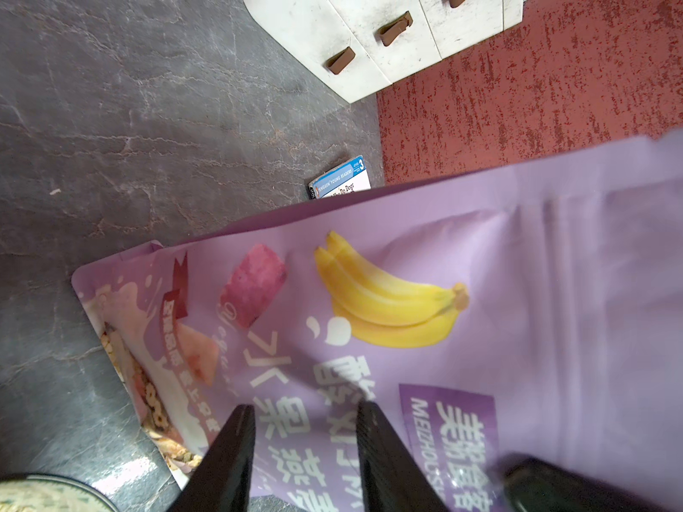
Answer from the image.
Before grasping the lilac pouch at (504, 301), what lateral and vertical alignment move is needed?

right: 0.048 metres / up: 0.047 metres

